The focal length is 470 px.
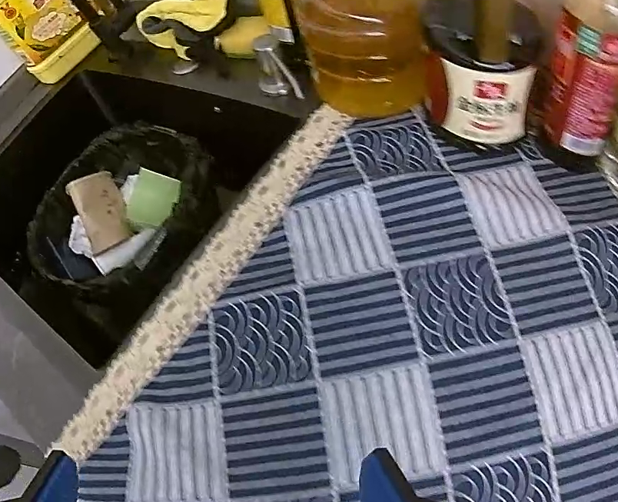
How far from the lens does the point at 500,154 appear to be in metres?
0.394

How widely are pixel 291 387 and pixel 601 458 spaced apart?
9.02 inches

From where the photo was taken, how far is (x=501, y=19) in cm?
27.5

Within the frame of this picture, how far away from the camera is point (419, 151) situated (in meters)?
0.408

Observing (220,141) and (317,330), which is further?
(220,141)

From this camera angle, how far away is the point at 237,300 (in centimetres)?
35.8

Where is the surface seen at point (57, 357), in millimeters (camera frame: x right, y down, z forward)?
(-220, 90, 365)

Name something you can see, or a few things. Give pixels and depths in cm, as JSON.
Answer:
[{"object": "blue checked cloth", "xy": [490, 367], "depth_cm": 30.2}]

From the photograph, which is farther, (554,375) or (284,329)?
(284,329)

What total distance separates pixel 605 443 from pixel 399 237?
0.715 feet

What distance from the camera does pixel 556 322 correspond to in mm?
309

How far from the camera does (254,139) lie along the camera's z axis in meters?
0.528

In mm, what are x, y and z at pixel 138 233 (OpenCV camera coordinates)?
(-196, -24, 526)

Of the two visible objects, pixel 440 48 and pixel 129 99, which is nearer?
pixel 440 48

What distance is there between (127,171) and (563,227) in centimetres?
53.6

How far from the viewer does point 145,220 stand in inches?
19.91

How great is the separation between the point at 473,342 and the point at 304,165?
20.8cm

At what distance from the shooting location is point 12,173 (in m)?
0.584
